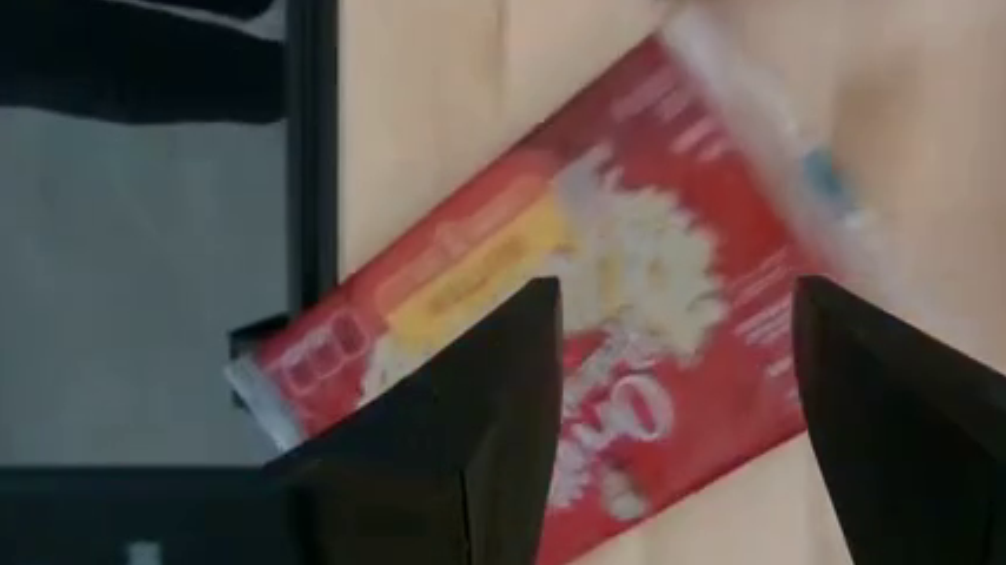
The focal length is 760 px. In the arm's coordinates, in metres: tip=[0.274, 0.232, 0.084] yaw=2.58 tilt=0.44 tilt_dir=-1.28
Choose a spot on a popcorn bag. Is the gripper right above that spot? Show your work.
Popcorn bag: at (663, 201)
Spot straight below the gripper: (770, 226)
Gap right in the image ≈ -0.027 m
Gap up in the image ≈ 0.005 m
Image right, in the arm's axes = (cos(yaw), sin(yaw)) = (cos(2.58), sin(2.58)) = (-0.846, 0.533)
Image up, in the arm's axes = (-sin(yaw), cos(yaw)) = (-0.533, -0.846)
Move = gap right × image right + gap up × image up = -0.027 × (-0.846, 0.533) + 0.005 × (-0.533, -0.846) = (0.020, -0.019) m
New position = tip + move = (0.274, 0.232) + (0.020, -0.019) = (0.294, 0.213) m
Distance to move = √(0.020² + (-0.019)²) = 0.028 m
Lined up (within 0.02 m)? 0.028 ≥ 0.02, so no
